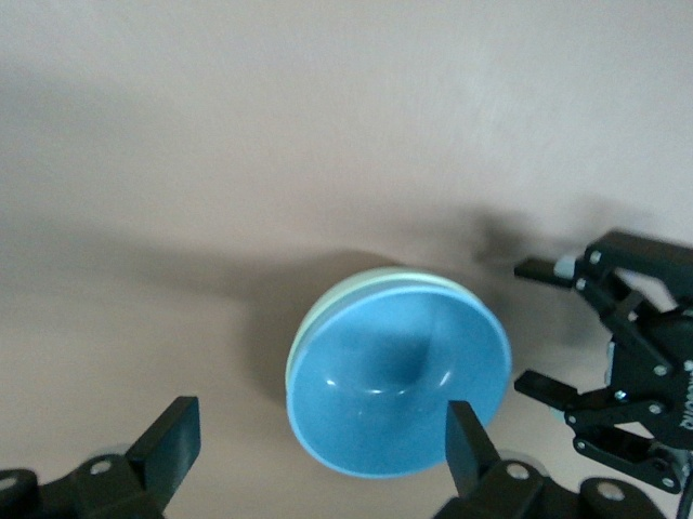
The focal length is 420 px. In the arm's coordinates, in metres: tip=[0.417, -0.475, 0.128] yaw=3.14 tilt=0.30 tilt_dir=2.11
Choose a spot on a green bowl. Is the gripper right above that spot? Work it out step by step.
Green bowl: at (335, 293)
Spot straight below the gripper: (309, 332)
Gap right in the image ~ 0.017 m
Gap up in the image ~ 0.013 m
Image right, in the arm's axes = (cos(yaw), sin(yaw)) = (cos(3.14), sin(3.14)) = (-1.000, 0.002)
Image up, in the arm's axes = (-sin(yaw), cos(yaw)) = (-0.002, -1.000)
Move = gap right * image right + gap up * image up = 0.017 * (-1.000, 0.002) + 0.013 * (-0.002, -1.000) = (-0.017, -0.013) m
New position = tip + move = (0.417, -0.475) + (-0.017, -0.013) = (0.400, -0.488) m
Length of the move = sqrt((-0.017)**2 + (-0.013)**2) = 0.021 m
Lined up (within 0.02 m)? 0.021 >= 0.02, so no
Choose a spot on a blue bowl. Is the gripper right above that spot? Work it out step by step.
Blue bowl: at (399, 381)
Spot straight below the gripper: (309, 332)
Gap right in the image ~ 0.063 m
Gap up in the image ~ -0.069 m
Image right, in the arm's axes = (cos(yaw), sin(yaw)) = (cos(3.14), sin(3.14)) = (-1.000, 0.002)
Image up, in the arm's axes = (-sin(yaw), cos(yaw)) = (-0.002, -1.000)
Move = gap right * image right + gap up * image up = 0.063 * (-1.000, 0.002) + (-0.069) * (-0.002, -1.000) = (-0.063, 0.069) m
New position = tip + move = (0.417, -0.475) + (-0.063, 0.069) = (0.354, -0.406) m
Length of the move = sqrt((-0.063)**2 + 0.069**2) = 0.093 m
Lined up (within 0.02 m)? 0.093 >= 0.02, so no
